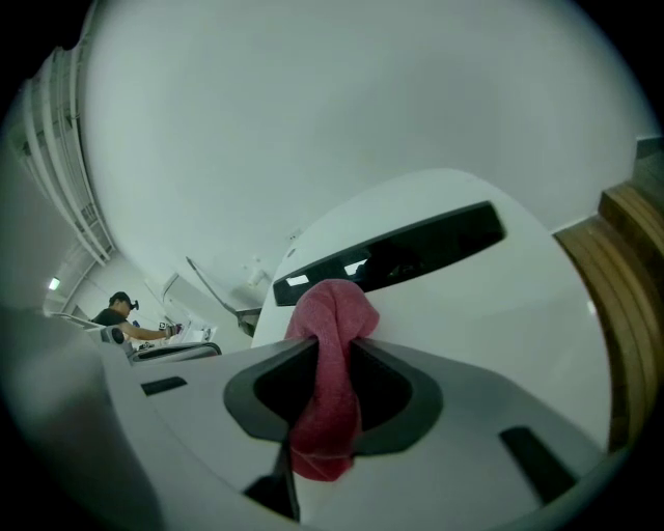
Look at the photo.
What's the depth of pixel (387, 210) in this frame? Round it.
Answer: Roughly 0.18 meters from the viewpoint.
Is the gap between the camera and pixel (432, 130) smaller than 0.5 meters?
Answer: Yes.
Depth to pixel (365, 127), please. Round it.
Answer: Close to 0.28 meters.
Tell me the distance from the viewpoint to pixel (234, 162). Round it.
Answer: That's 0.39 meters.
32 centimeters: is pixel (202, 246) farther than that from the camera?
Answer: Yes.
